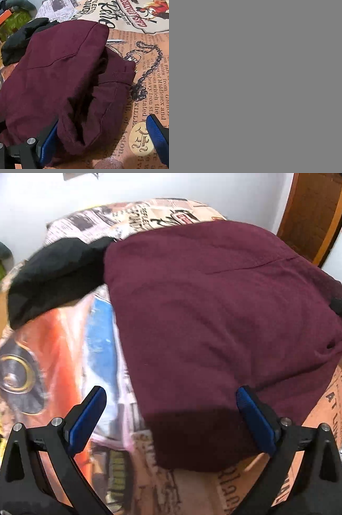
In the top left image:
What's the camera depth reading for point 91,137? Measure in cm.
10.5 cm
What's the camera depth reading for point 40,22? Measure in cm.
47.8 cm
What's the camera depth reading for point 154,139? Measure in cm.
7.8 cm
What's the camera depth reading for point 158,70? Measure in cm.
18.1 cm
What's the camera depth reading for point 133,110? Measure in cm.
14.5 cm
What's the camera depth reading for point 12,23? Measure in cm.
127.8 cm
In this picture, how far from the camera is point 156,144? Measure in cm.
7.4 cm
